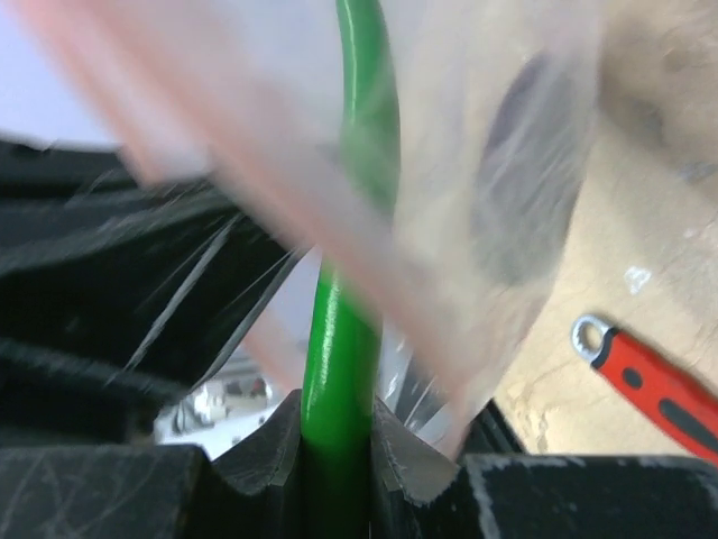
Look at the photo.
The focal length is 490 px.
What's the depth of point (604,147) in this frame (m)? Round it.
0.32 meters
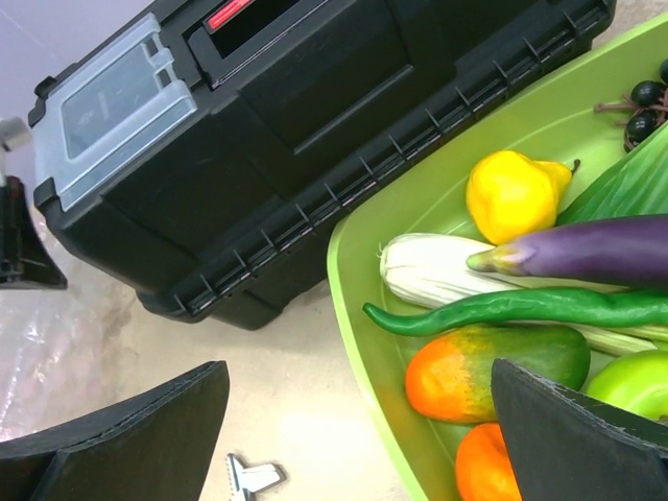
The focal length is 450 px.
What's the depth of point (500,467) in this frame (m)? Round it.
0.24 meters
